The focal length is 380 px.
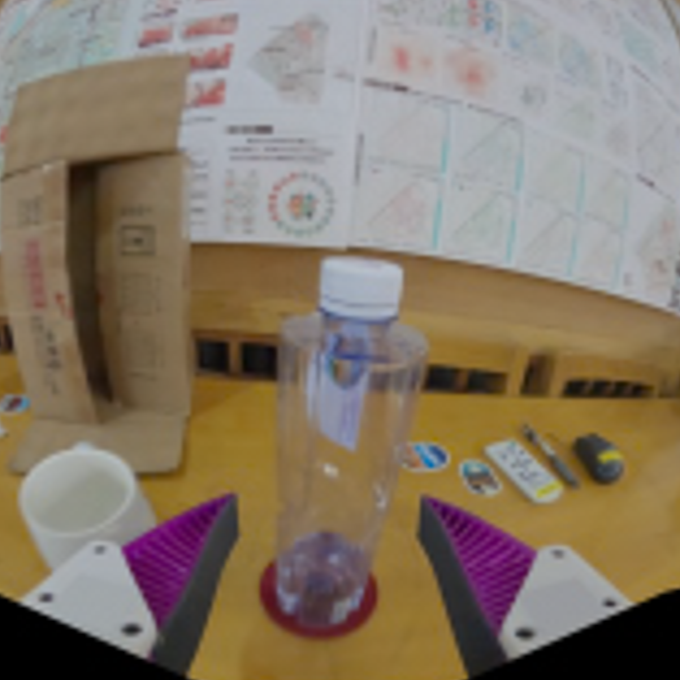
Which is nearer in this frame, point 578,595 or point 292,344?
point 578,595

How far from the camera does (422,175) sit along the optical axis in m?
0.478

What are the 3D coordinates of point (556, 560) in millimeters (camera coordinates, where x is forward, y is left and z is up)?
(84, -65, -65)

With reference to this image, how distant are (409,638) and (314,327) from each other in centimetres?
23.1

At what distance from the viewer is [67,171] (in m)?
0.258

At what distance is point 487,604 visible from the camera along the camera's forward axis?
0.247 ft

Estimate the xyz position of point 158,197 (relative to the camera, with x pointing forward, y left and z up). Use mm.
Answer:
(325, 178, 144)

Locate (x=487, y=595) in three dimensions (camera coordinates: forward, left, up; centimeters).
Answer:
(7.9, -4.1, -6.8)

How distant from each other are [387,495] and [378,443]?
0.038m

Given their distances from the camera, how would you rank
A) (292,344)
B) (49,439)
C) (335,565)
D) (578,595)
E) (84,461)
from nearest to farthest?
(578,595), (292,344), (335,565), (84,461), (49,439)

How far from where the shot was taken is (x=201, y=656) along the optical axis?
0.168 metres

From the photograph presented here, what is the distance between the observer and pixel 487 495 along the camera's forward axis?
0.353 meters

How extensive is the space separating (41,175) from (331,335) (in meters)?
0.351

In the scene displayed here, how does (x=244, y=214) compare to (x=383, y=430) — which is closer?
(x=383, y=430)

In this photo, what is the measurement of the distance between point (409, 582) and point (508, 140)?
561 millimetres

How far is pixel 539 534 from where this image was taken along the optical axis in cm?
29.7

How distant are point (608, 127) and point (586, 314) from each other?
351mm

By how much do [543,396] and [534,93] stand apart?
0.508 meters

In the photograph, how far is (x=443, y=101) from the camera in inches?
17.24

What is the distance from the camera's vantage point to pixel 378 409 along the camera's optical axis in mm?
130

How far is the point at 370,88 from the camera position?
16.86 inches

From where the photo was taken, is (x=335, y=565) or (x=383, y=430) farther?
(x=335, y=565)

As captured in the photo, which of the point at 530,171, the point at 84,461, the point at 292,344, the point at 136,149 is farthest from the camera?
the point at 530,171
